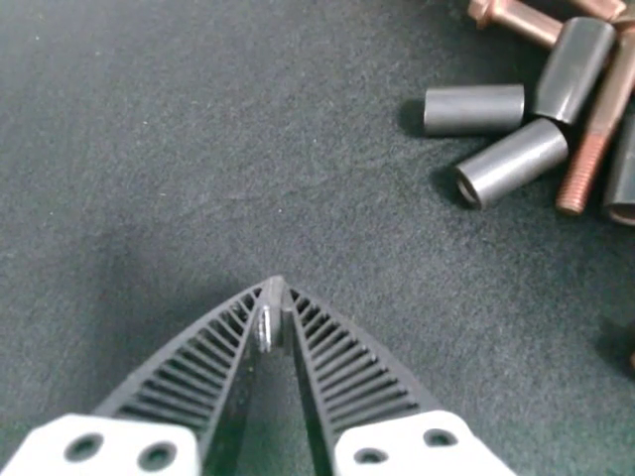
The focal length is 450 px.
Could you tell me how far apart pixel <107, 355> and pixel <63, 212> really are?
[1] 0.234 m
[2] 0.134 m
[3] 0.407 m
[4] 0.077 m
[4] 0.077 m
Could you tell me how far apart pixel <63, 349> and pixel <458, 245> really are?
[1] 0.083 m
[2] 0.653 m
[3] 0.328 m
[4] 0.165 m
[4] 0.165 m
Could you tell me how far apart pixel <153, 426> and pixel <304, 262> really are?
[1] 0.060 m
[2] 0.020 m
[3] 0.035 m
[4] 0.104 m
[4] 0.104 m
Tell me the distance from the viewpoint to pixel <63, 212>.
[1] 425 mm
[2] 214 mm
[2] 214 mm
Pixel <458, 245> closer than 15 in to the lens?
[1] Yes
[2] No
[1] Yes
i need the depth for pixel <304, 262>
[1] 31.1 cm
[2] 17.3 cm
[2] 17.3 cm
